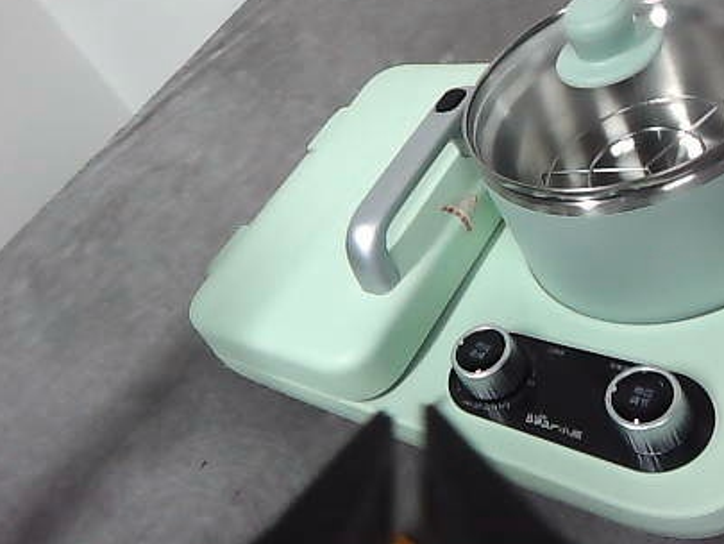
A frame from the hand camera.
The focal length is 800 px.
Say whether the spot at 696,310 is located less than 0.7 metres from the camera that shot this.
yes
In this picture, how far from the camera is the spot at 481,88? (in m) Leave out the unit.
0.41
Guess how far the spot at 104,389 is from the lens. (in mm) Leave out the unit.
660
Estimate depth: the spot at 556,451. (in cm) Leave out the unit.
37
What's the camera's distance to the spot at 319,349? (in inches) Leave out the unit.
17
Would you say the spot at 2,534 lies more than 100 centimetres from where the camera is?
no
